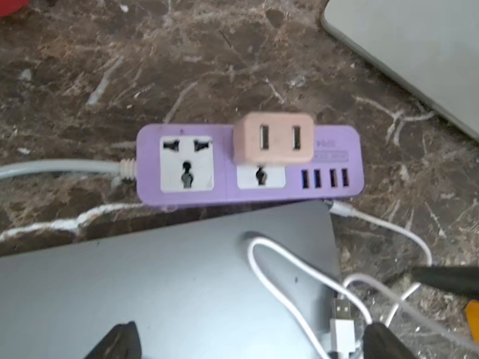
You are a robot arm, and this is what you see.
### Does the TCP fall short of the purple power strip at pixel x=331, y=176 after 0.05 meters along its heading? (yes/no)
Yes

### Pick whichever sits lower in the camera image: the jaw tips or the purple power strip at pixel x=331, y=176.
The jaw tips

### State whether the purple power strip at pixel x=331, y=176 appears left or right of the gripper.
Right

